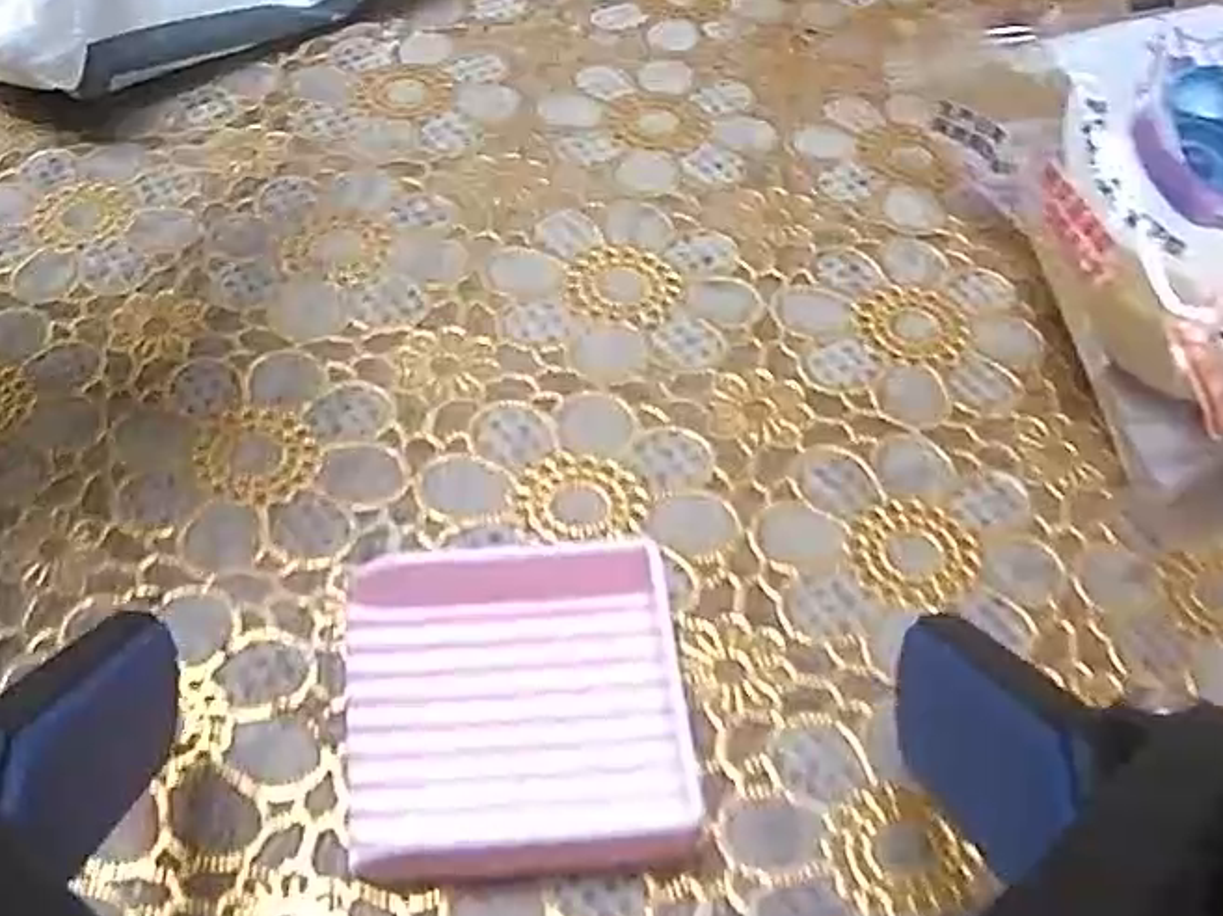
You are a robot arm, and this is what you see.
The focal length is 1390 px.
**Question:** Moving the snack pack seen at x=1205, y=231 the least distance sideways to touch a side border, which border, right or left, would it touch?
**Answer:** right

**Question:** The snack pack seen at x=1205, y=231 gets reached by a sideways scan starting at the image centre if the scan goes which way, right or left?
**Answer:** right

